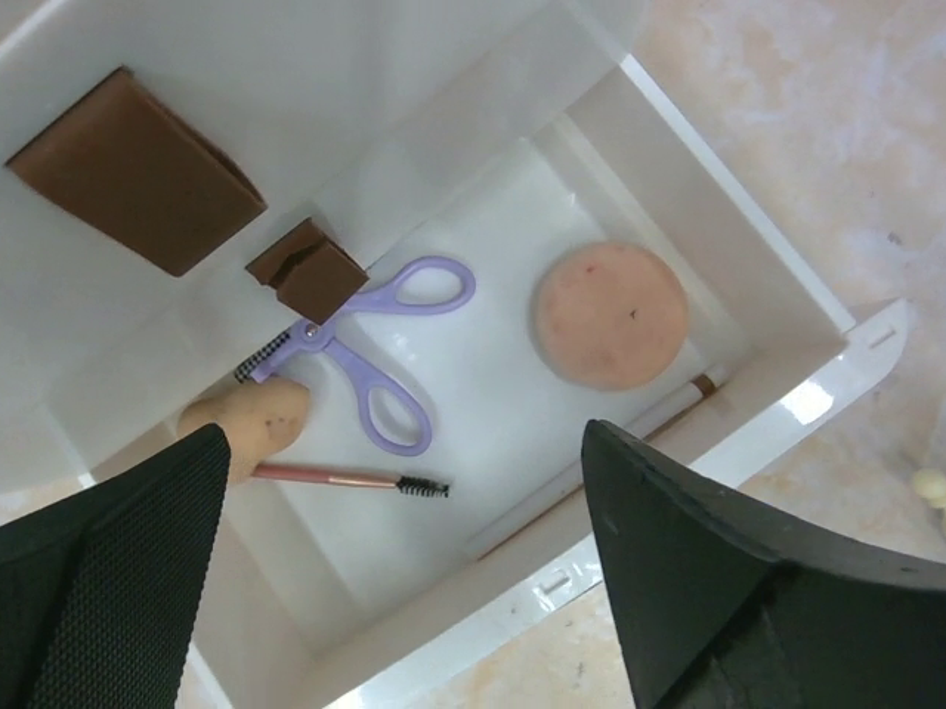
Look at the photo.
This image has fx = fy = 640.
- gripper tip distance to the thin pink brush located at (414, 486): 13 centimeters
